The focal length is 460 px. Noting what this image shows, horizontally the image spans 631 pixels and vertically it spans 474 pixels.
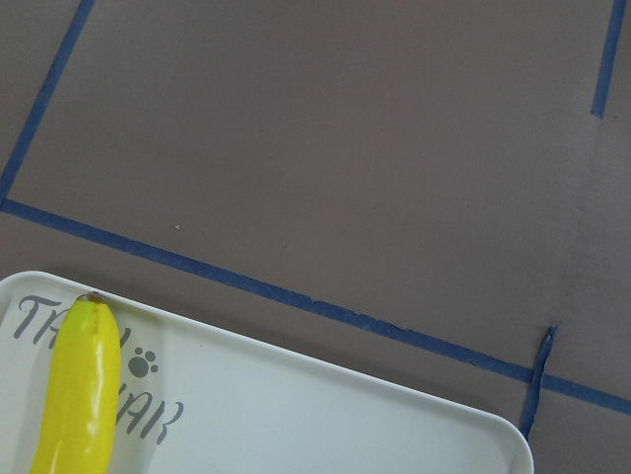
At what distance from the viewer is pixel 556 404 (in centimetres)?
31.9

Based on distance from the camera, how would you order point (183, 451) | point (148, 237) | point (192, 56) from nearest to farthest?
point (183, 451)
point (148, 237)
point (192, 56)

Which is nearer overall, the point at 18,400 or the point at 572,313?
the point at 18,400

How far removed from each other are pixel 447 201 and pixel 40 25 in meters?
0.337

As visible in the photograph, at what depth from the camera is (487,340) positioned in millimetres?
325

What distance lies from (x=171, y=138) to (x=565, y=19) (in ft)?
1.073

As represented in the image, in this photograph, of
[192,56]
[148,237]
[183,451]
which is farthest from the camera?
[192,56]

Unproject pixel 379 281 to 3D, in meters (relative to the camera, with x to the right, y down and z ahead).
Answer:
(0.045, 0.030, 0.328)

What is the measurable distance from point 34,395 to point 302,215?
217mm

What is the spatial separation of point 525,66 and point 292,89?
0.604ft

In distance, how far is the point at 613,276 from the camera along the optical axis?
336 mm

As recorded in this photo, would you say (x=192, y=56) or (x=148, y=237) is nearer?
(x=148, y=237)

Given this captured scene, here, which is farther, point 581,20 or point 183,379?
point 581,20

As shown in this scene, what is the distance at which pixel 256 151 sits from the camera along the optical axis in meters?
0.340

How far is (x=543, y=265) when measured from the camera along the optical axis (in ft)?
1.099

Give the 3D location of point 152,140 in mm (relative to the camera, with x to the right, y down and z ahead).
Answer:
(-121, -73, 338)

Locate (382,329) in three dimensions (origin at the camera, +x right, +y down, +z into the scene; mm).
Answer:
(46, 63, 323)

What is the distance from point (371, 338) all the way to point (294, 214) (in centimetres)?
10.3

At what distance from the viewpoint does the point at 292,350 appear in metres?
0.317

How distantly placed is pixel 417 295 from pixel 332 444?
117 mm

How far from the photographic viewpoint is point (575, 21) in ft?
1.211

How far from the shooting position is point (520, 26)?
36.6cm

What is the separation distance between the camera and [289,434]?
0.306m
